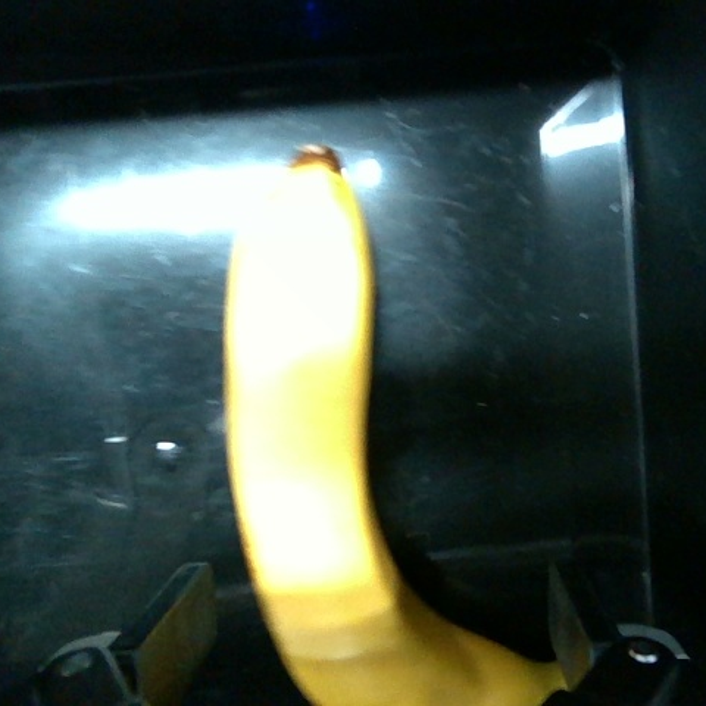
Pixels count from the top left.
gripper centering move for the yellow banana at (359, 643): 6 mm to the left and 10 mm down
